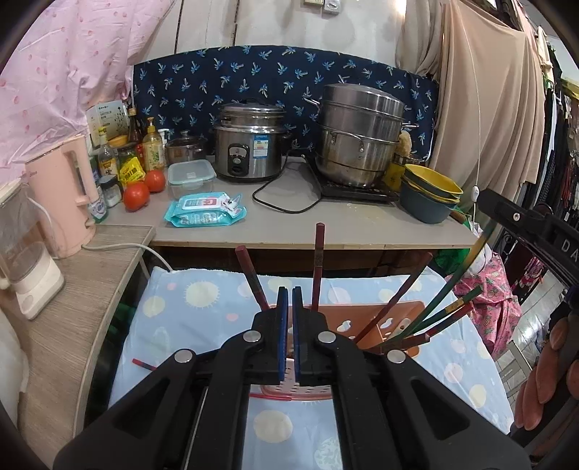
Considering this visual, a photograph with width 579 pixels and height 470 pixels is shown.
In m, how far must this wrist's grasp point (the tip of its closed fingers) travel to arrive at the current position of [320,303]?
0.28

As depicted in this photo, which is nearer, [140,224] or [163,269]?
[163,269]

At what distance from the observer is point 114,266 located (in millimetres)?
325

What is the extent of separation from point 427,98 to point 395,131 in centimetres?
51.0

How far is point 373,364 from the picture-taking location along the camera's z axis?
2.56 inches

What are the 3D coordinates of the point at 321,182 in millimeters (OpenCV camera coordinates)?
(99, -168, 692)

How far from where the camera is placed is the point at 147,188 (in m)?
0.55

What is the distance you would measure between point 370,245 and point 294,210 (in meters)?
0.23

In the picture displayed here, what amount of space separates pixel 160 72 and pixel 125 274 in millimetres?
883

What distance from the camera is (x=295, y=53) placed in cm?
68.4

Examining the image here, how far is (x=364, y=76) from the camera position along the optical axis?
75.5 cm

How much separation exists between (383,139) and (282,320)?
2.140 feet

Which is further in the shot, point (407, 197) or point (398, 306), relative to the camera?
point (407, 197)

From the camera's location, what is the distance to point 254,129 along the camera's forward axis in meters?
0.62

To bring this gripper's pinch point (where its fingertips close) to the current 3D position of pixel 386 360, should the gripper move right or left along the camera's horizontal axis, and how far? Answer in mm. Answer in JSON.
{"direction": "right", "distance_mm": 32}

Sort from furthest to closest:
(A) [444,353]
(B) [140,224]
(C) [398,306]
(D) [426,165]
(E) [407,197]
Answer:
(D) [426,165] > (E) [407,197] > (B) [140,224] > (A) [444,353] > (C) [398,306]

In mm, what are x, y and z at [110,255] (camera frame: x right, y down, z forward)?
(-369, 42, 347)

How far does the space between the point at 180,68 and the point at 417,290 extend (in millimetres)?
1142

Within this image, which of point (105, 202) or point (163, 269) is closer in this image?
point (163, 269)

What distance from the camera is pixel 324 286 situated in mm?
424

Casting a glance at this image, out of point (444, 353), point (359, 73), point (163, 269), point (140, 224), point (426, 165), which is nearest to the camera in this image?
point (444, 353)

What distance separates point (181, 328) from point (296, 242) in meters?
0.30

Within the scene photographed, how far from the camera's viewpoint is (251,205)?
24.00 inches

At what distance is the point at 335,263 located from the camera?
2.179 feet

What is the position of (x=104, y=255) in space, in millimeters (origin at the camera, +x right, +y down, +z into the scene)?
(-385, 44, 341)

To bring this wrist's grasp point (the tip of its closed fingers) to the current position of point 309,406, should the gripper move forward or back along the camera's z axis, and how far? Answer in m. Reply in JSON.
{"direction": "forward", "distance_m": 0.103}

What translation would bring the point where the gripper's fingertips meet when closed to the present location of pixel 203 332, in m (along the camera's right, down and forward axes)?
(-0.134, 0.117, 0.174)
